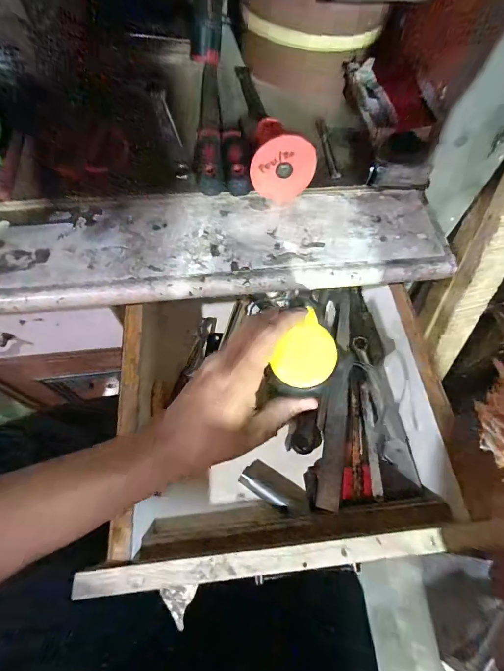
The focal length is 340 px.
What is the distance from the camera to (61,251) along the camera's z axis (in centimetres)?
38.8

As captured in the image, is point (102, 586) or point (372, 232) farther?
point (372, 232)

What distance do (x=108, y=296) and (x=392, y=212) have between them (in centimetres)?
35.2

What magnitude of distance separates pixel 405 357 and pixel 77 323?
457 mm

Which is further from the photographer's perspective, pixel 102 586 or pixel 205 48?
pixel 205 48

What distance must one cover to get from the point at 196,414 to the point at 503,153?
0.562 metres

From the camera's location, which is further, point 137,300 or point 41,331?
point 41,331

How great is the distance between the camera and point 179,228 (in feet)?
1.340

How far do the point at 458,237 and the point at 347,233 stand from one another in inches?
14.50

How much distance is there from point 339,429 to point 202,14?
61.3cm

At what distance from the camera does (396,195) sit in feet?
1.445

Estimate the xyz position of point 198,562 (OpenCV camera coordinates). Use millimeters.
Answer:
(-45, 190, 287)

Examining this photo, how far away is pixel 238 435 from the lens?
27.6 cm

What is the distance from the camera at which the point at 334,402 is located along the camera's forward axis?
0.426 meters

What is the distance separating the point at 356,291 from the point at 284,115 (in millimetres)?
316

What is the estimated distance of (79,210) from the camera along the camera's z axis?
41.7cm

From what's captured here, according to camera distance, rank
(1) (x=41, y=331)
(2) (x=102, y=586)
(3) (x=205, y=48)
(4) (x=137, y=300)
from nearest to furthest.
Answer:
1. (2) (x=102, y=586)
2. (4) (x=137, y=300)
3. (1) (x=41, y=331)
4. (3) (x=205, y=48)

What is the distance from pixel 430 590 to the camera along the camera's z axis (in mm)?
929

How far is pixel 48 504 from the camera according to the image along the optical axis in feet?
1.013

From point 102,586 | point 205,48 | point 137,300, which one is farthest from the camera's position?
point 205,48

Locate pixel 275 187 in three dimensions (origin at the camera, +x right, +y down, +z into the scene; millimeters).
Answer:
(29, -180, 416)

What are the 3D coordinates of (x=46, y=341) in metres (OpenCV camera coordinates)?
(-0.293, 0.009, 0.490)

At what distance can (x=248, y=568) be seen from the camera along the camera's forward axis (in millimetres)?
284
